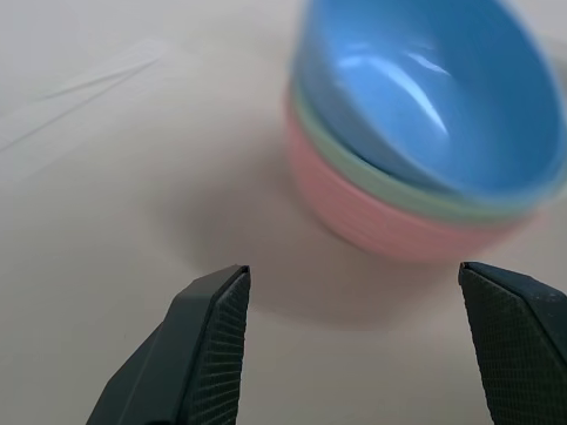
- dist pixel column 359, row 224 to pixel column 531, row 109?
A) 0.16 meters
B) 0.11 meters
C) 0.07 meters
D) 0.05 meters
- B) 0.11 meters
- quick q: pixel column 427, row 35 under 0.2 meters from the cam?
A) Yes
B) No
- B) No
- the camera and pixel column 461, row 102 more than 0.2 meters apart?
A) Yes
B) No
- A) Yes
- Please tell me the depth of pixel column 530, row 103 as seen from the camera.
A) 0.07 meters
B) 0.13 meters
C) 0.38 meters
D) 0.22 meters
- D) 0.22 meters
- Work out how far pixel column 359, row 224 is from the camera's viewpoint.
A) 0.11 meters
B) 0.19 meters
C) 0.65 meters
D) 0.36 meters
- B) 0.19 meters
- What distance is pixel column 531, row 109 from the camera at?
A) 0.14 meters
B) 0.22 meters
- B) 0.22 meters
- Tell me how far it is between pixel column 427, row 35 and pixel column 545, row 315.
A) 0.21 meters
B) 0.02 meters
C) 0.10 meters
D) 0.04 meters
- A) 0.21 meters
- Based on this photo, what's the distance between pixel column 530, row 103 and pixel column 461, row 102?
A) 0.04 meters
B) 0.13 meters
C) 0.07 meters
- A) 0.04 meters
